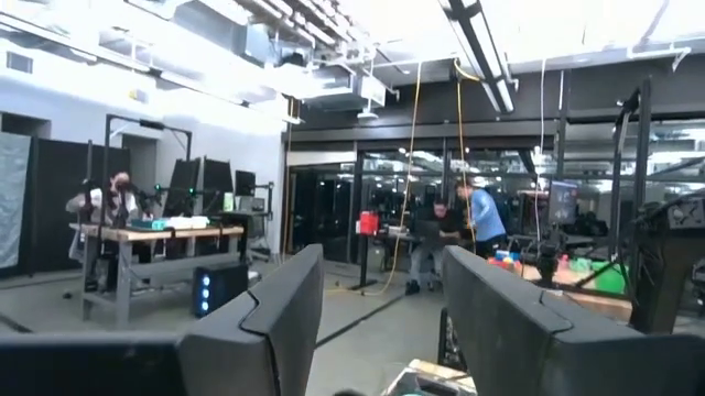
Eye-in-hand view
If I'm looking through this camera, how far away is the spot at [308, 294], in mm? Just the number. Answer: 83
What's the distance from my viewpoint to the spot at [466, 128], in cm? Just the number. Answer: 462.8
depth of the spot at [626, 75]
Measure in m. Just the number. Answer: 3.812
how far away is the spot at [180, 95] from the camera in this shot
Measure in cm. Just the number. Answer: 495.4
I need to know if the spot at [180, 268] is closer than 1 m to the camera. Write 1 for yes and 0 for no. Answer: 0
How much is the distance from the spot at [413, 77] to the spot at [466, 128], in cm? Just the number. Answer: 101.8
